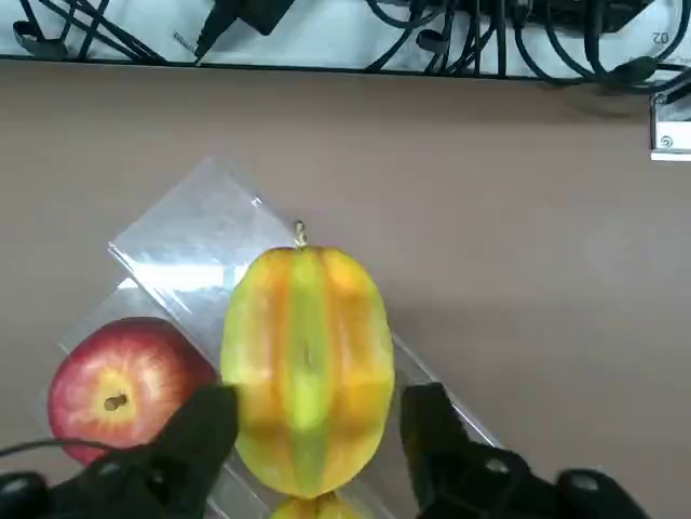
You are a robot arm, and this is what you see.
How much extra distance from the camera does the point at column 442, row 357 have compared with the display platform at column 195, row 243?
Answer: 14.6 cm.
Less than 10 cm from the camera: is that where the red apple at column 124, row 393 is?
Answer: Nope.
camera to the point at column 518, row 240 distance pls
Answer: 37.3 cm.
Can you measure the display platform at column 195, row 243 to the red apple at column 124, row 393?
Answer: 8.0 cm.
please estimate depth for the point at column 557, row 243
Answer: 37.5 cm.
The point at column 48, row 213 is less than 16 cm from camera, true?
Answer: Nope.
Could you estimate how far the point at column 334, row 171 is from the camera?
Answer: 36.7 cm.
